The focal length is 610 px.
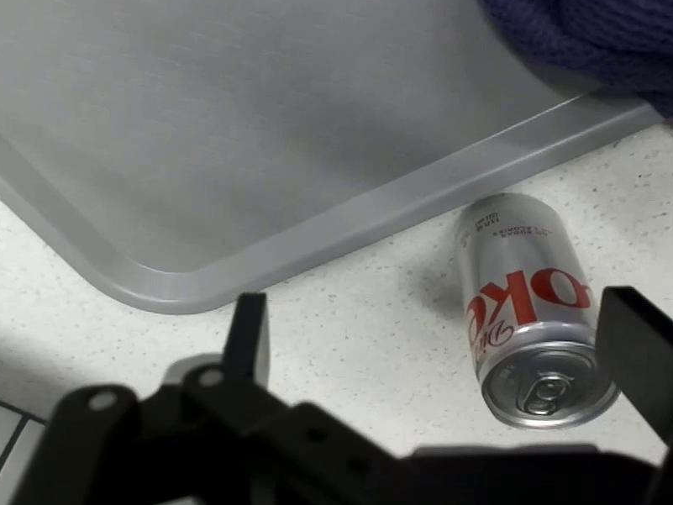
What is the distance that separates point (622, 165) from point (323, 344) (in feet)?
0.655

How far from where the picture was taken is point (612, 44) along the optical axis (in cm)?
20.8

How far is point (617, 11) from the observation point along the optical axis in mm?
196

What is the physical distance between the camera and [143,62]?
0.277 m

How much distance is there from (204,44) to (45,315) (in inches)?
8.65

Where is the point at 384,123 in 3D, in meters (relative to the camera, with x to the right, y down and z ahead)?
(0.022, -0.061, 0.289)

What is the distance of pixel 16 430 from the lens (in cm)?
44.2

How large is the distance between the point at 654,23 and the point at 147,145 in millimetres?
224

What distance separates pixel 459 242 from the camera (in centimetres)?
32.2

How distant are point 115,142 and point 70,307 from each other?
0.438 feet

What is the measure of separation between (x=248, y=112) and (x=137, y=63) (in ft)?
0.179

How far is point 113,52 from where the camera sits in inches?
10.83

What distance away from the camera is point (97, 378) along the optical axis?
0.424m

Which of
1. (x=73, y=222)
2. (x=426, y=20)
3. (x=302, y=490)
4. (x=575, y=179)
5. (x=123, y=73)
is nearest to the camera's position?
(x=302, y=490)

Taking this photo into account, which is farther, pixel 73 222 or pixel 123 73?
pixel 73 222

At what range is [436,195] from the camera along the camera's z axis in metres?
0.297

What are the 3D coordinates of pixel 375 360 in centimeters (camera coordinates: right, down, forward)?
(2.5, 6.9, 39.8)

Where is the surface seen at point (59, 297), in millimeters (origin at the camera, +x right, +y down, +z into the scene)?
(-174, 28, 379)

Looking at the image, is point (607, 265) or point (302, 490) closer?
point (302, 490)

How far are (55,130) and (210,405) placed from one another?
248 mm

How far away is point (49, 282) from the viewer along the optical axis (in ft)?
1.217

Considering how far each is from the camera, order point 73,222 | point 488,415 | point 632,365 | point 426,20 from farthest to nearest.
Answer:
point 488,415 → point 73,222 → point 426,20 → point 632,365
